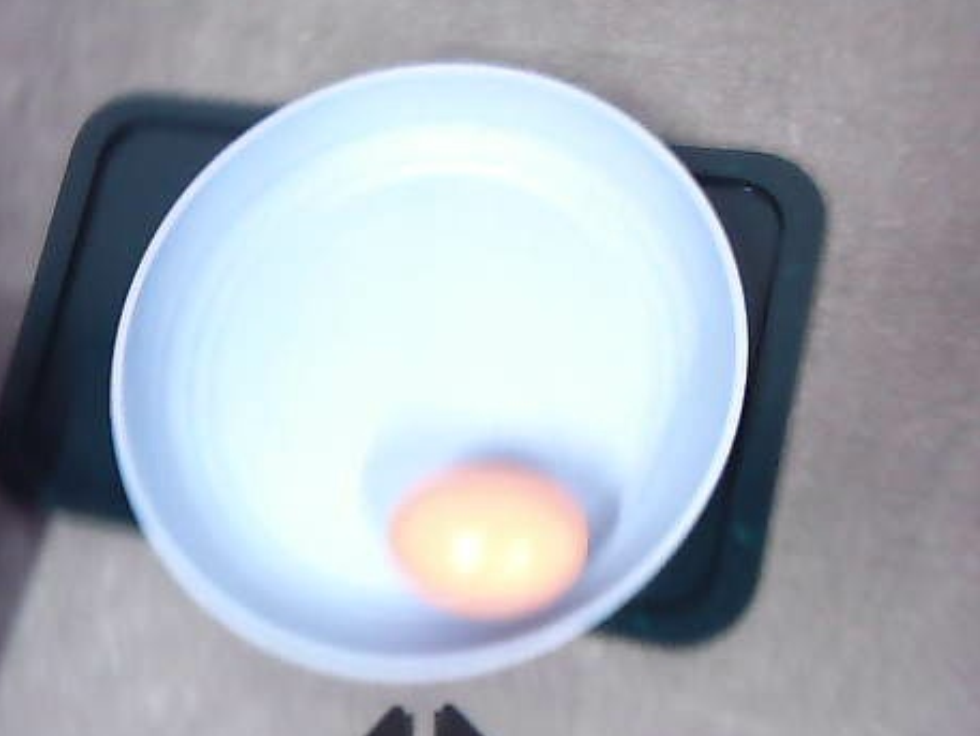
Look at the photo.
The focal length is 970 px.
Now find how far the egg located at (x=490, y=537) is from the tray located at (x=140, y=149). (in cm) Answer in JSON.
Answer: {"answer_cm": 21.0}
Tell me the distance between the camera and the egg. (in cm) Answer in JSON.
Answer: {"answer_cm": 27.2}
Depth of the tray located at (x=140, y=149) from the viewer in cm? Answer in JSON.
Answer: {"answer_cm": 36.5}
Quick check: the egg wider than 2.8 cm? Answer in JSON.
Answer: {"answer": true}
